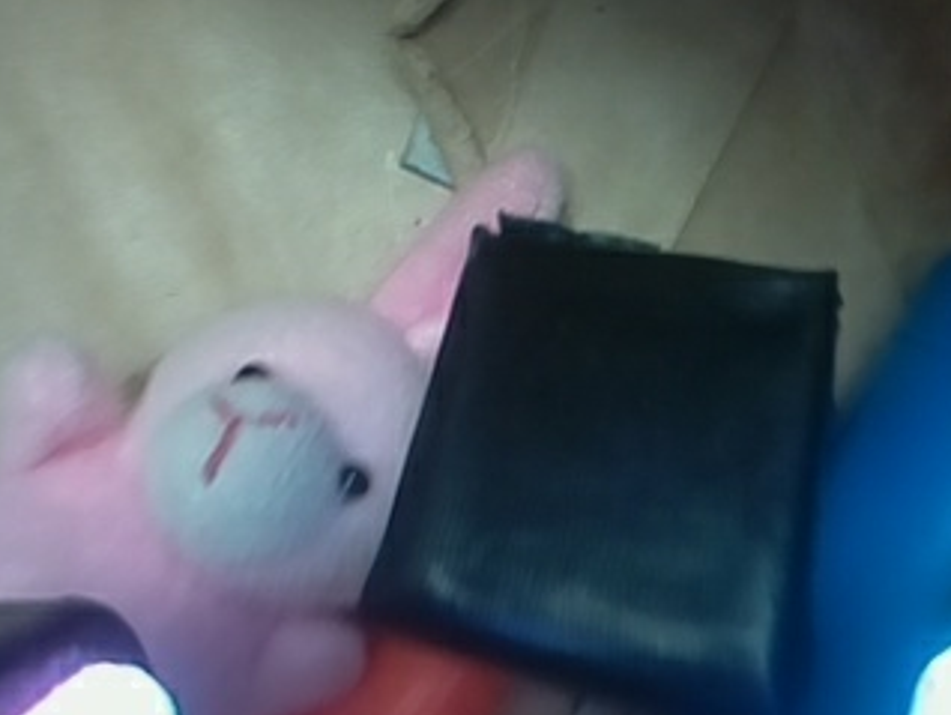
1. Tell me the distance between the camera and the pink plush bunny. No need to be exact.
~98 mm
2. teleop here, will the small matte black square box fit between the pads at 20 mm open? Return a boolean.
false
